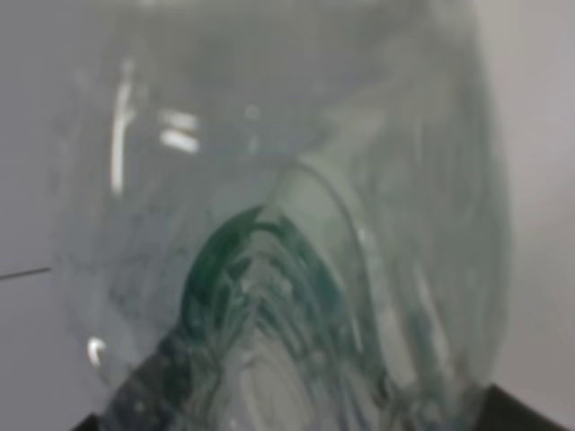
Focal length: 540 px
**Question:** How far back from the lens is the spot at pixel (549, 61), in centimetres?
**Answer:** 23.4 cm

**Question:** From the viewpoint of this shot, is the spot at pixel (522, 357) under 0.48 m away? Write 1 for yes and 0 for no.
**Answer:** 1

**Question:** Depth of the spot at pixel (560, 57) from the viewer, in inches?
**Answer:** 9.0 in

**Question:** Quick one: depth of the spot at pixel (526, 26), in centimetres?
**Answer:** 24.4 cm

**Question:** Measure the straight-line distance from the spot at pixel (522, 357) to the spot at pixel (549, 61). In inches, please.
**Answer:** 5.8 in

